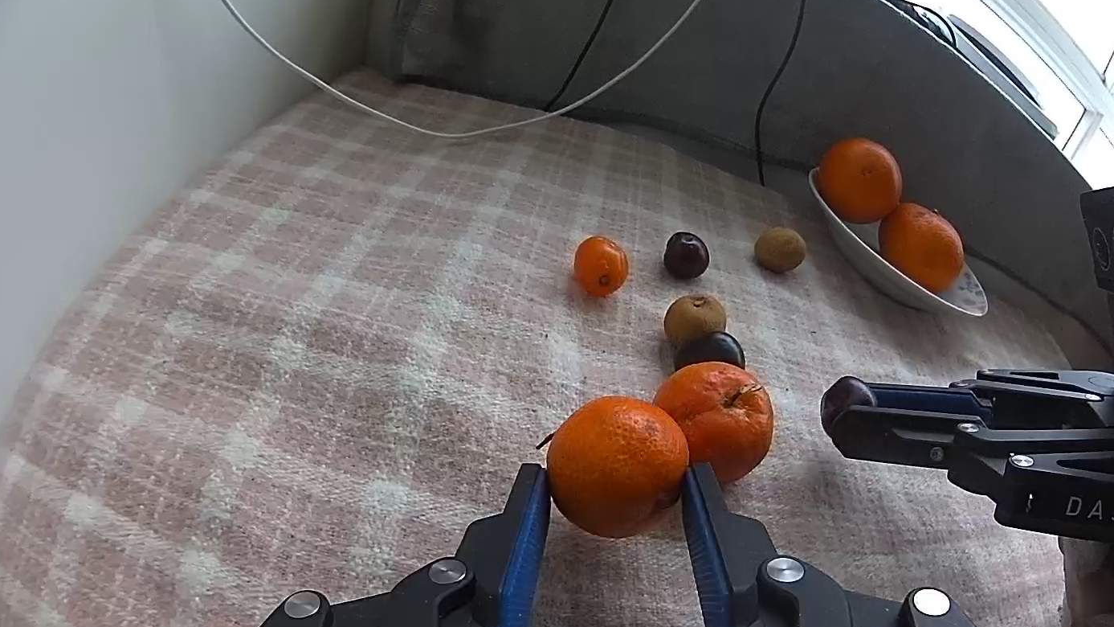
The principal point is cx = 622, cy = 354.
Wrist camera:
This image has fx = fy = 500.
Give the 3D coordinates of the small mandarin relative to the camera origin, in centimeters, with the axis convention x right, y down, z forward. Answer: -0.6, -3.4, 20.4
Find the brown kiwi in the camera frame (x right, y down, z forward) and report its coordinates in centimeters. Answer: 3.0, -1.2, 19.3
